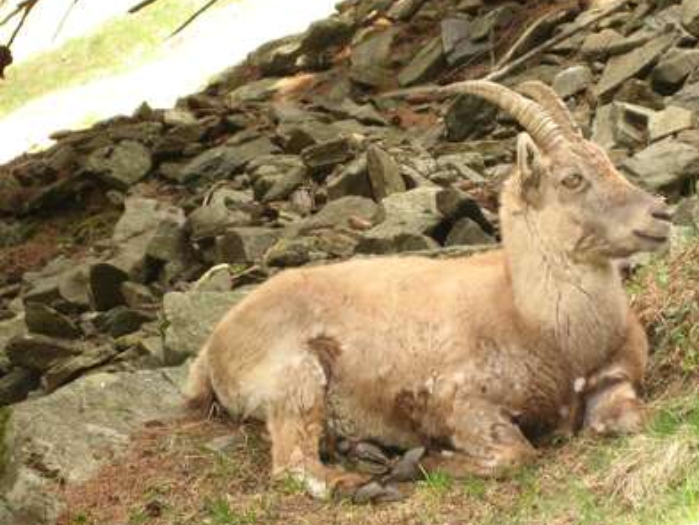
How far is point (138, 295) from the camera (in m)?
15.152
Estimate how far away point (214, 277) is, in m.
13.312
